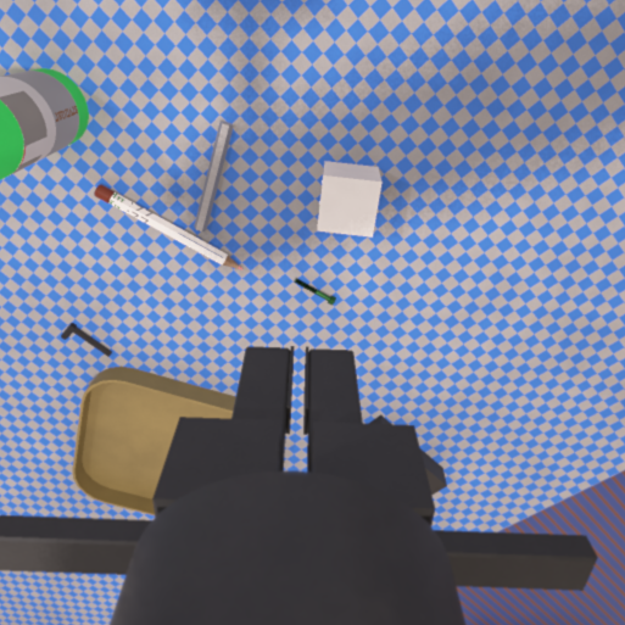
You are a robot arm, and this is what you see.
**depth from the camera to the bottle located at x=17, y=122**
265 mm

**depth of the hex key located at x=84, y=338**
418 mm

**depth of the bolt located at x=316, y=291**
390 mm

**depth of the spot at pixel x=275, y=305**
402 mm

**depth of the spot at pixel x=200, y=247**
373 mm

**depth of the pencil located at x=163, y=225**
366 mm

